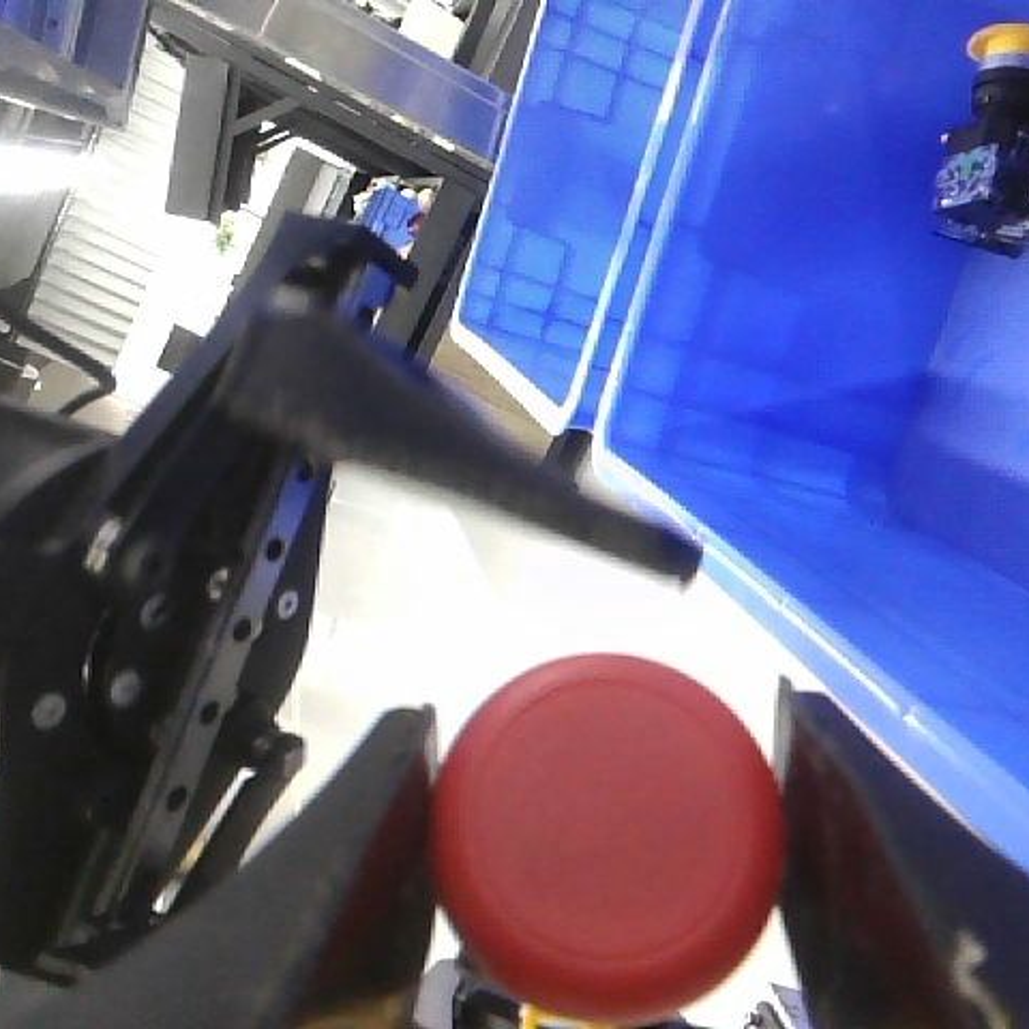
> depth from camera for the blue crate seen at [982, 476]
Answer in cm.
approx. 48.7 cm
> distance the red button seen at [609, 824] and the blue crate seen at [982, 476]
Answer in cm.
approx. 42.1 cm
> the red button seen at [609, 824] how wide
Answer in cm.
approx. 3.7 cm
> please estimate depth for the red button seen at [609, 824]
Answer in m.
approx. 0.108 m
